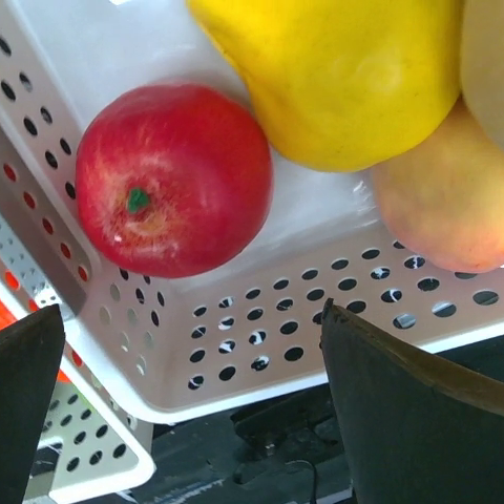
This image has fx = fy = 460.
[request] If you walked around to the far side and faced the camera, would the yellow fruit seen at (339, 74) be on your right or left relative to the red apple?
[reply] left
[request] In a left-right mirrored copy of this photo, which side shows the red apple, left or right?
[reply] right
